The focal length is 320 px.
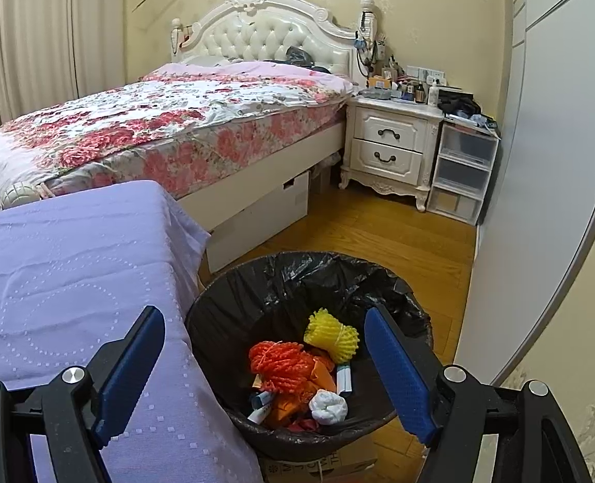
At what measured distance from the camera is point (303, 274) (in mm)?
427

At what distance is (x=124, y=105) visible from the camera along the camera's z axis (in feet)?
3.689

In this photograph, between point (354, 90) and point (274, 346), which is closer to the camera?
point (274, 346)

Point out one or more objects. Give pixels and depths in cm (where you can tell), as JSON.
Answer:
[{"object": "bed", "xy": [172, 123], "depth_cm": 82.1}, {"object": "yellow net", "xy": [330, 334]}, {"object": "white wad", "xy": [328, 406], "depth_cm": 31.8}, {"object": "bin", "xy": [212, 308], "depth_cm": 36.4}, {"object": "orange net", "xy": [282, 363]}, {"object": "nightstand", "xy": [388, 149], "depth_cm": 163.1}]

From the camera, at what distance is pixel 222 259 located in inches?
48.64

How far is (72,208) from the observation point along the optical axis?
381 mm

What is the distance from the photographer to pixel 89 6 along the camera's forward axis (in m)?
1.876

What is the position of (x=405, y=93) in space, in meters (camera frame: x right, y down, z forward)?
(0.652, -0.852, 1.650)

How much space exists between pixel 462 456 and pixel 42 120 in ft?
5.344

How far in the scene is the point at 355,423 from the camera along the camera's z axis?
275 mm

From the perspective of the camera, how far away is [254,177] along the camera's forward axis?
1171mm

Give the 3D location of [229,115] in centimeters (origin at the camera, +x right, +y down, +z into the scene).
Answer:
(-21.8, -41.2, 96.6)

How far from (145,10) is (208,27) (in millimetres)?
1038

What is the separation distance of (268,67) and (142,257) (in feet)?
5.709

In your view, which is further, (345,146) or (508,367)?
(345,146)

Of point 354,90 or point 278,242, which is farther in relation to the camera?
point 354,90

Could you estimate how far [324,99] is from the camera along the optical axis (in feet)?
4.458

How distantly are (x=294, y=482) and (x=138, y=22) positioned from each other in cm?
374.7
